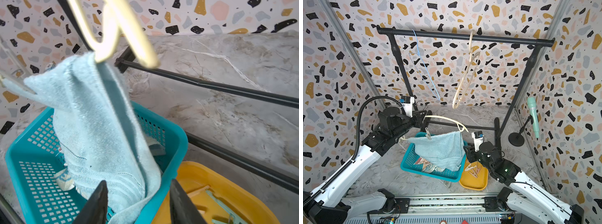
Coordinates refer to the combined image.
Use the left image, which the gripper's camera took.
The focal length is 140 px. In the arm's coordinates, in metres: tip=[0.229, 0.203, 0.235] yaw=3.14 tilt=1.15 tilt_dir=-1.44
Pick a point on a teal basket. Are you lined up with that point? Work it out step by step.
Teal basket: pixel (177, 136)
Going straight down, the gripper lands at: (173, 211)
Gap right in the image ≈ 0.032 m
Gap up in the image ≈ 0.088 m
Image right, in the arm's axes = (cos(yaw), sin(yaw)) = (cos(3.14), sin(3.14)) = (-1.000, 0.002)
Image up, in the arm's axes = (-sin(yaw), cos(yaw)) = (-0.002, -1.000)
Move = gap right * image right + gap up * image up = 0.032 * (-1.000, 0.002) + 0.088 * (-0.002, -1.000) = (-0.032, -0.088) m
Target = tip + move = (0.229, 0.203) + (-0.032, -0.088) = (0.197, 0.115) m
Length of the move = sqrt((-0.032)^2 + (-0.088)^2) = 0.094 m
Lined up (within 0.02 m)? 0.094 >= 0.02, so no
